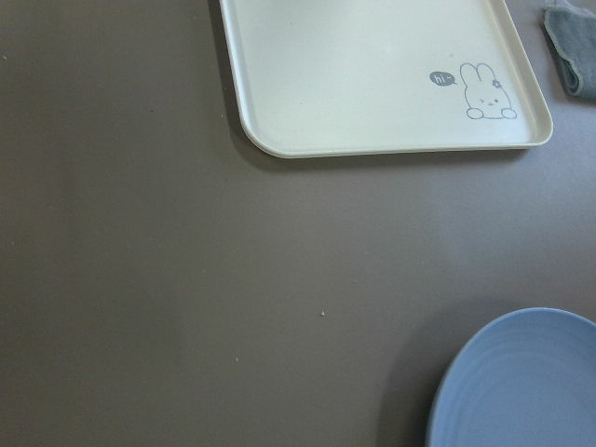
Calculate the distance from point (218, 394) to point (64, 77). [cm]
Straight line: 23.7 cm.

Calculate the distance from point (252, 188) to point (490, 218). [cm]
Straight line: 20.6 cm.

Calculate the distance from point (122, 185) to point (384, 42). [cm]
Straight line: 26.6 cm.

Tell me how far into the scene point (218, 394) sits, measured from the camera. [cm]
Depth: 26.3 cm.

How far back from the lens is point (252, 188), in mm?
Roughly 314 mm from the viewpoint.

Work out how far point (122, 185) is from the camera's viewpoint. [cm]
28.7 cm.

